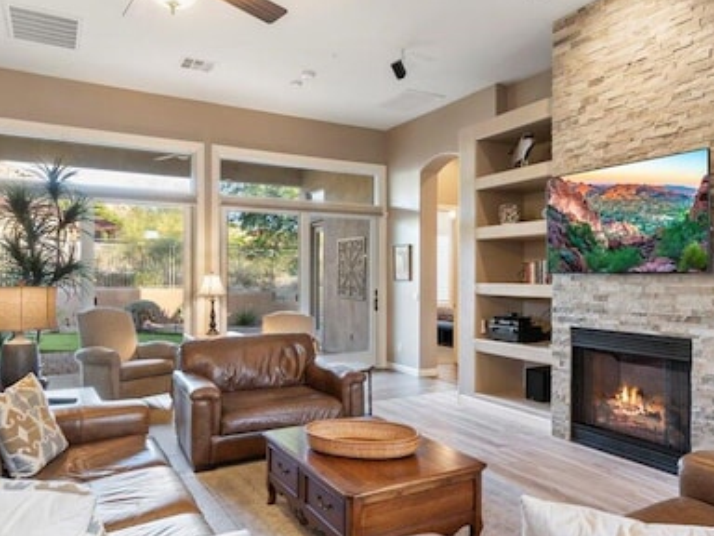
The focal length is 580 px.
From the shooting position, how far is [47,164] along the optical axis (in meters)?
6.48

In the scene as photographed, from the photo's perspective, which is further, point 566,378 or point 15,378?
point 566,378

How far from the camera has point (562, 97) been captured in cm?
466

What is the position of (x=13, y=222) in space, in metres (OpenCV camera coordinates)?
(-3.37, -0.45, 6.15)

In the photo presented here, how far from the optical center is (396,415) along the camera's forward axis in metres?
5.49

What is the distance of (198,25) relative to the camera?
16.5 feet

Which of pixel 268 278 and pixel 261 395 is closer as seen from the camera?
pixel 261 395

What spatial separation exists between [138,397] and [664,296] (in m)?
4.65

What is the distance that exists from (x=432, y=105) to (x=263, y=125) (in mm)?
2164

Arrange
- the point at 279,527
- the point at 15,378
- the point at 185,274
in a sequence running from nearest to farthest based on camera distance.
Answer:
1. the point at 279,527
2. the point at 15,378
3. the point at 185,274

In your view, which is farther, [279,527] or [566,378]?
[566,378]

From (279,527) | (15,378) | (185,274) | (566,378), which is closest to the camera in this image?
(279,527)

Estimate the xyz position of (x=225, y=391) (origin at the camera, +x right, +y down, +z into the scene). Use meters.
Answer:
(-0.97, 0.93, 4.49)

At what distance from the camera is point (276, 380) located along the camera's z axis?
469 cm

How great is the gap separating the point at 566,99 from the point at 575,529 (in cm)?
409

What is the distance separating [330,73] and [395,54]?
0.83 m

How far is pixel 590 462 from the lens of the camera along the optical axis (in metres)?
4.03

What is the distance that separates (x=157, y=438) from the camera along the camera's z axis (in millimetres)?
4823

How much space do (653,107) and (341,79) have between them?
3346mm

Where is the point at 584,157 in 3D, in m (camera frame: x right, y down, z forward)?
(1.82, -0.88, 4.45)

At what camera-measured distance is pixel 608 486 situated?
355cm

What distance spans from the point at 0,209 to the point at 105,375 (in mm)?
2185

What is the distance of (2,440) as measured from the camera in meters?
2.77
